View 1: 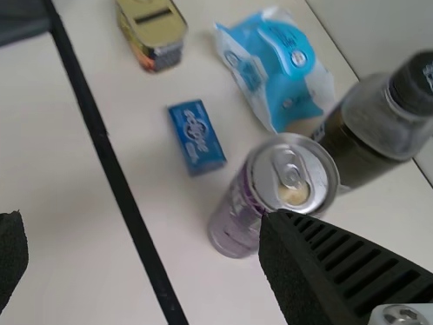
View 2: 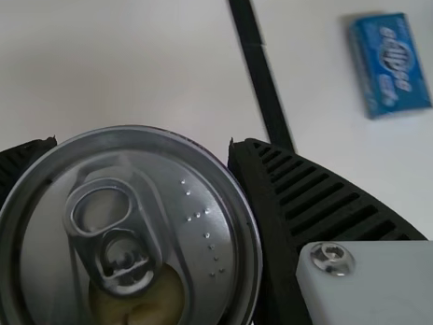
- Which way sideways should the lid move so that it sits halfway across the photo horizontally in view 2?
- Right
